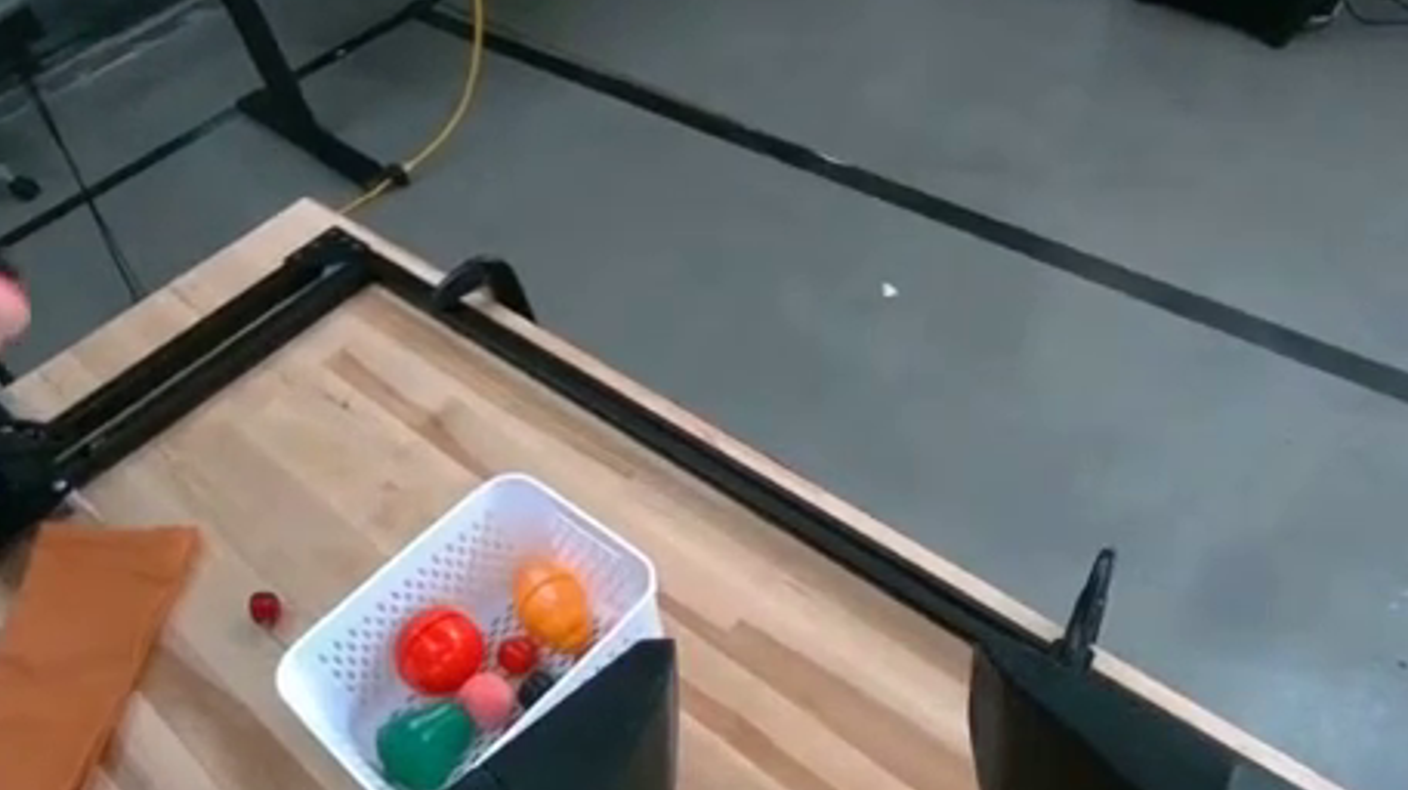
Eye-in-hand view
In order to be centred horizontally, the small red ball located at <267, 609> would have to be shifted to the right.
The displacement taking the red tomato-like ball located at <436, 646> to the small red ball located at <267, 609>, expressed in the camera's left/right, up/down and forward/back, is 14.3 centimeters to the left, 1.5 centimeters up and 8.0 centimeters forward.
